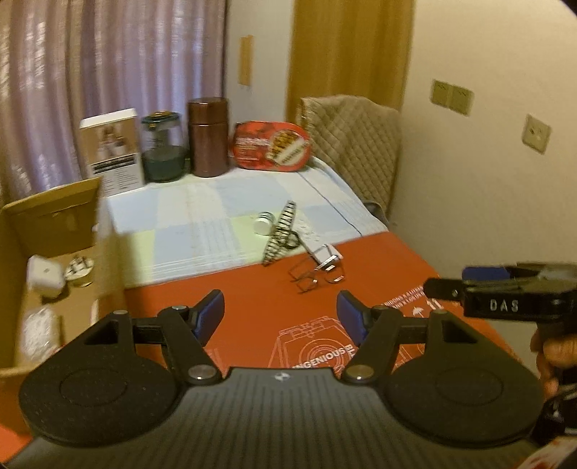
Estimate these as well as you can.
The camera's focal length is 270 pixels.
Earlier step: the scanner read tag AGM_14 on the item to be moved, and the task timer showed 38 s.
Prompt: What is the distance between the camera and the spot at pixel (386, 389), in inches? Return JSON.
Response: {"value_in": 2.1}

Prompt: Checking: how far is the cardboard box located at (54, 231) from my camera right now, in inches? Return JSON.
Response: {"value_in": 13.5}

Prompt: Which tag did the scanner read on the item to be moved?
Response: The scanner read tag AGM_14.

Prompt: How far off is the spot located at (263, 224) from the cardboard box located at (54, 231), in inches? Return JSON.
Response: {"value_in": 15.1}

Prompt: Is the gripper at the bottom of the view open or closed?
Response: It is open.

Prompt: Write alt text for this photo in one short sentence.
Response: A black gripper faces a table with an orange and pale covering and assorted household items on it.

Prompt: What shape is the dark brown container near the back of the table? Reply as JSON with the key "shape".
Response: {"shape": "cylinder"}

